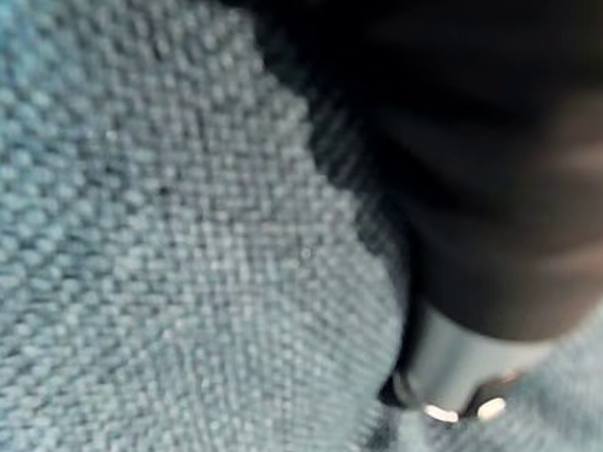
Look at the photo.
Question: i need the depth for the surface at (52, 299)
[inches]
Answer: 2.7 in.

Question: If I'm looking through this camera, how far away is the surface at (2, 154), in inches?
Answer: 2.6 in.

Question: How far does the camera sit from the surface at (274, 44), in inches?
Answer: 2.8 in.

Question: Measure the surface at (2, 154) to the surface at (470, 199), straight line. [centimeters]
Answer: 6.5 cm.

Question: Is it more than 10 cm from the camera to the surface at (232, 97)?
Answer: No.

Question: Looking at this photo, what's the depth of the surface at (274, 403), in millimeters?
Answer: 74 mm.

